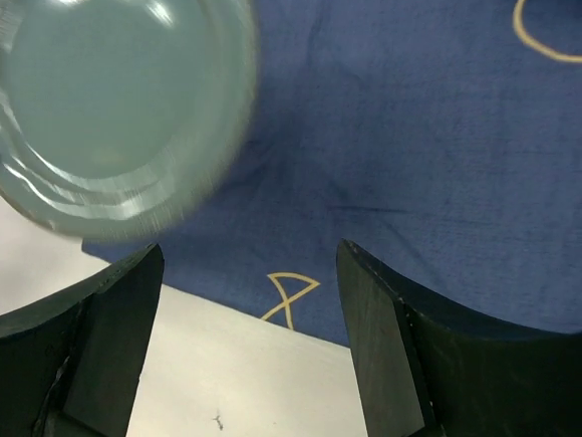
Question: If the gripper were to line up with the cloth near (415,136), would it shift left or right?
(A) right (B) left
Answer: (A) right

Question: If the gripper were to line up with the plate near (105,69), would it shift left or right?
(A) right (B) left
Answer: (B) left

Question: If the gripper moves 68 millimeters in the direction it points, is it still short of the cloth, or not?
(A) Yes (B) No
Answer: (A) Yes

